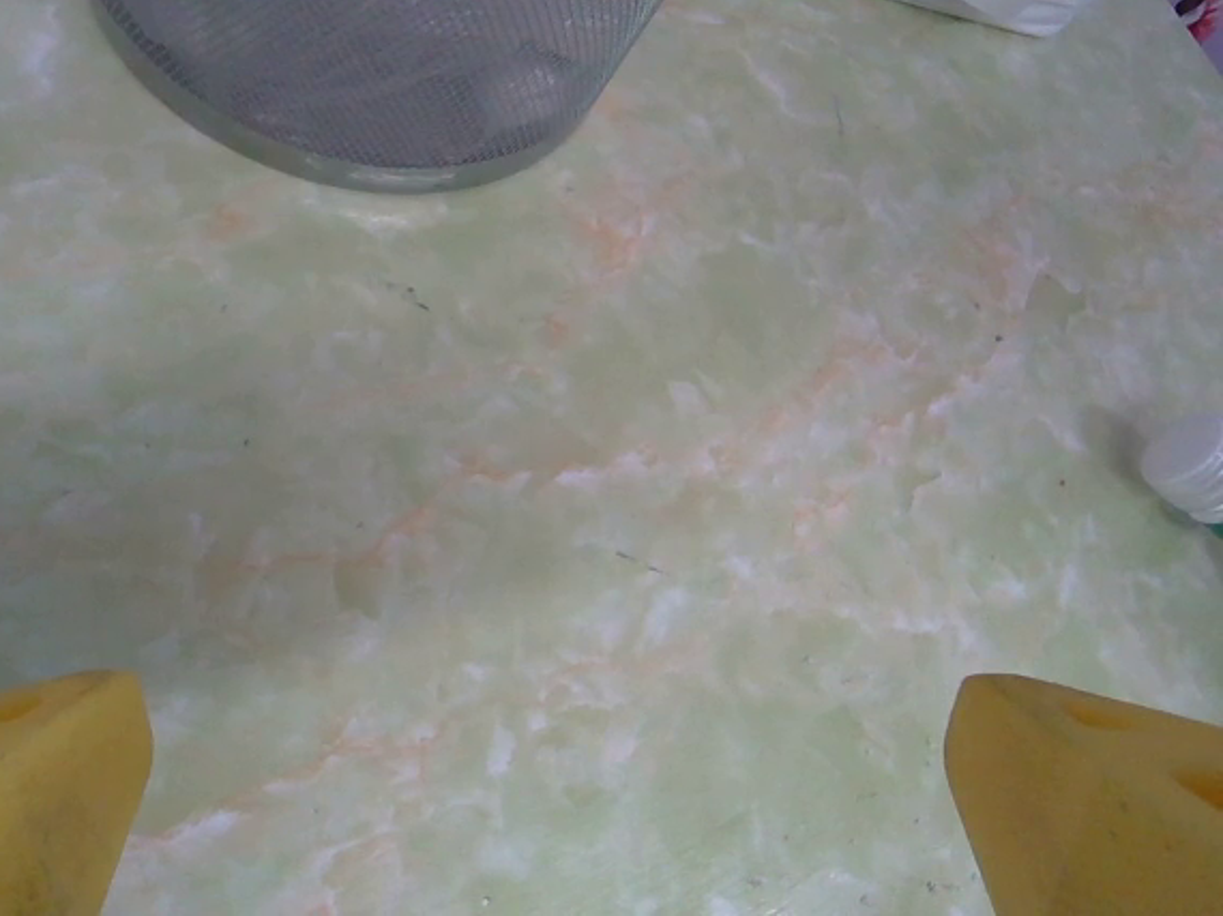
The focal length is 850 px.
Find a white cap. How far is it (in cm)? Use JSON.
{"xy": [1183, 460], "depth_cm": 35.4}
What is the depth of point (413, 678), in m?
0.250
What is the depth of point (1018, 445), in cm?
37.1
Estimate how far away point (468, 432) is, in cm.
28.7
